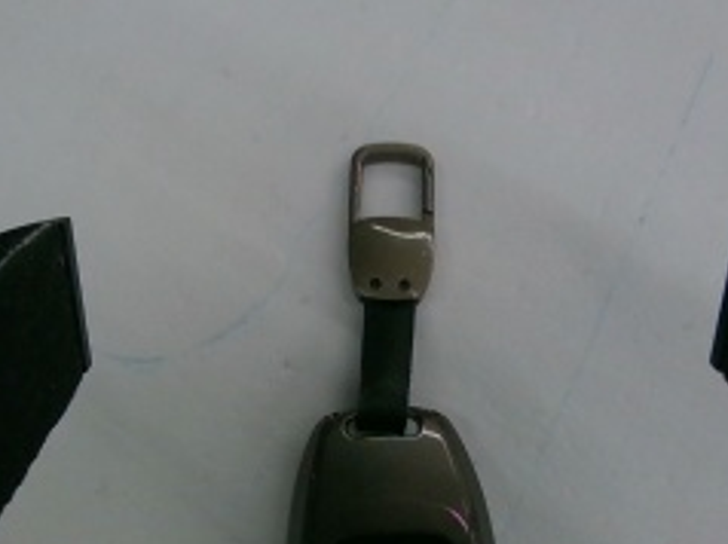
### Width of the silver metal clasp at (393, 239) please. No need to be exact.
2 centimeters

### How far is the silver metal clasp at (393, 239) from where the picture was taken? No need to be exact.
16 centimeters

